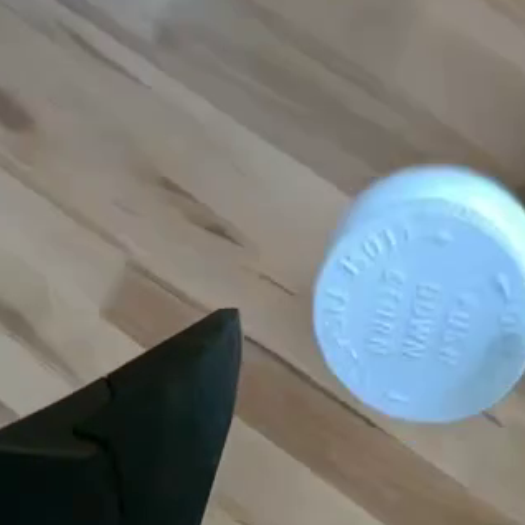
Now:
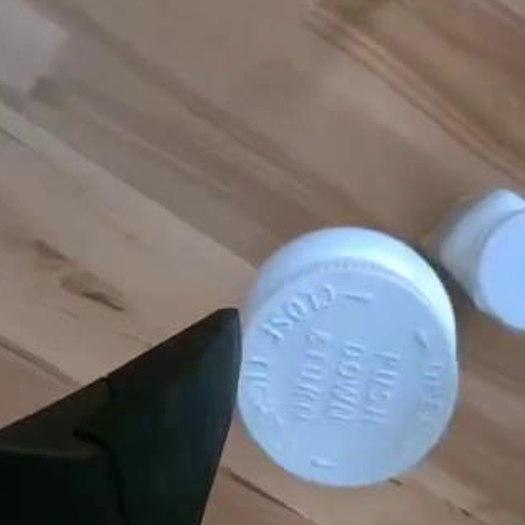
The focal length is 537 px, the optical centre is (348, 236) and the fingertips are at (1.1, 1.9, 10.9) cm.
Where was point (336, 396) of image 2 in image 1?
[409, 334]
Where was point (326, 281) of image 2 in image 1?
[404, 222]
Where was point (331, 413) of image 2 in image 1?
[404, 351]
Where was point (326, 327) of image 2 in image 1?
[401, 267]
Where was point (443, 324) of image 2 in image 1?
[524, 270]
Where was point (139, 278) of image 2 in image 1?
[252, 213]
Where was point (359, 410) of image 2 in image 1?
[432, 349]
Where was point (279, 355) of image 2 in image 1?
[356, 291]
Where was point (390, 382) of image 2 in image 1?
[465, 324]
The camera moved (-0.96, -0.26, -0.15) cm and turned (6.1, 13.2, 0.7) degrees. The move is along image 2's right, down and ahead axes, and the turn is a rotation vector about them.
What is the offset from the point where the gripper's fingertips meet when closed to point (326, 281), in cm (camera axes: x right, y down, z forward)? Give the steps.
Match in image 1: (404, 222)
Lens distortion: small
Corrected for the turn = (404, 222) rotated by (-6.1, -13.2, -0.7) degrees = (280, 280)
Shift in x = 280 - 326 = -46 px
Pixels from centre = 280 - 348 = -68 px
Depth = (focal length × move right - pixels from centre × move ahead) / shift = (537 × (-0.96) - (-68) × (-0.15)) / (-46) = (-515.52 - 10.2) / (-46) = -525.72 / (-46) = 11.4 cm
Right of the camera = (x - centre x) × depth / focal length = (326 - 348) × 11.4 / 537 = -0.5 cm
Down from the camera = (y - centre y) × depth / focal length = (281 - 236) × 11.4 / 537 = 1.0 cm
From the fingertips = (right, down, depth) - fingertips = (-0.5, 1.0, 11.4) - (1.1, 1.9, 10.9) = (-1.6, -0.9, 0.5) cm
Between the fingers? maybe
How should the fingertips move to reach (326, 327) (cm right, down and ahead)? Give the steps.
Match in image 1: (401, 267)
Lens distortion: small
Corrected for the turn = (401, 267) rotated by (-6.1, -13.2, -0.7) degrees = (277, 326)
Shift in x = 277 - 326 = -49 px
Pixels from centre = 277 - 348 = -71 px
Depth = (focal length × move right - pixels from centre × move ahead) / shift = (537 × (-0.96) - (-71) × (-0.15)) / (-49) = (-515.52 - 10.65) / (-49) = -526.17 / (-49) = 10.7 cm
Right of the camera = (x - centre x) × depth / focal length = (326 - 348) × 10.7 / 537 = -0.4 cm
Down from the camera = (y - centre y) × depth / focal length = (327 - 236) × 10.7 / 537 = 1.8 cm
From the fingertips = (right, down, depth) - fingertips = (-0.4, 1.8, 10.7) - (1.1, 1.9, 10.9) = (-1.5, -0.1, -0.2) cm
Between the fingers? yes
